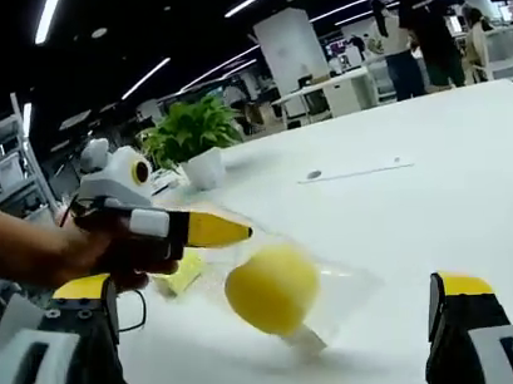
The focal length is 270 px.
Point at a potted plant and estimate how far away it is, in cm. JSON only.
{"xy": [188, 141], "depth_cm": 85.5}
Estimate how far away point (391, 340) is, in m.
0.19
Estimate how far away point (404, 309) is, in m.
0.22
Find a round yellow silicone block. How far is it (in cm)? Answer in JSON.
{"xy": [272, 291], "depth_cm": 18.0}
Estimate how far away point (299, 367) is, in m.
0.21
